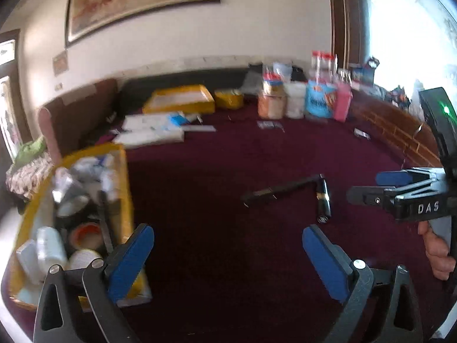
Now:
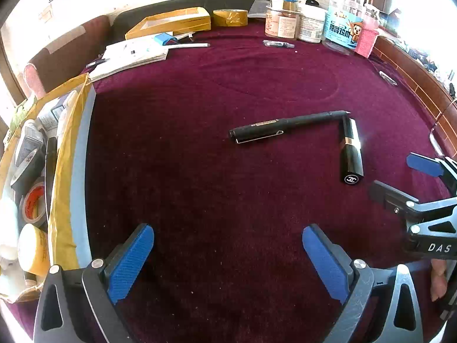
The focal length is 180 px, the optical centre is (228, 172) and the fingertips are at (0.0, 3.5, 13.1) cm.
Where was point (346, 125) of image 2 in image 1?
[320, 185]
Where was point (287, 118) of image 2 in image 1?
[279, 187]
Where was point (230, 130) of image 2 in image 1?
[242, 198]
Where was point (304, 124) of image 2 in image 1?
[291, 189]
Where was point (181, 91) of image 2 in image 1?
[200, 169]
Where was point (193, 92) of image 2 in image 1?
[209, 170]
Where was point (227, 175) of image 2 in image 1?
[240, 228]
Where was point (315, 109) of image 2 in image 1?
[299, 176]
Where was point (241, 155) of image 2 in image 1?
[249, 213]
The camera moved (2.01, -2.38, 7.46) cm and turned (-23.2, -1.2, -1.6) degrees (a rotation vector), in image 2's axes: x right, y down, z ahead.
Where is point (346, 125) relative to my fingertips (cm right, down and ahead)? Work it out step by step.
In image 1: (320, 185)
Lens distortion: too large to triangulate
Depth by eye ≈ 14.5 cm
Right of the camera ≈ 11.7 cm
Down from the camera ≈ -4.6 cm
From the fingertips = (right, down, depth) - fingertips = (11.7, -4.6, 14.5) - (0.0, 3.5, 13.1) = (11.7, -8.1, 1.4) cm
Would closing now pinch that exact spot? no
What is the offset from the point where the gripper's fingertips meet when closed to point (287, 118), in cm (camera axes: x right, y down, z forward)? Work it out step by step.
In image 1: (279, 187)
Lens distortion: small
With the camera's turn undone = (279, 187) rotated by (23.2, 1.2, 1.6) degrees = (286, 113)
Disparity in y = 113 - 118 = -5 px, too small to triangulate
Depth by eye ≈ 15.6 cm
Right of the camera ≈ 5.5 cm
Down from the camera ≈ -5.0 cm
From the fingertips = (right, down, depth) - fingertips = (5.5, -5.0, 15.6) - (0.0, 3.5, 13.1) = (5.5, -8.5, 2.5) cm
Would closing now pinch that exact spot? no
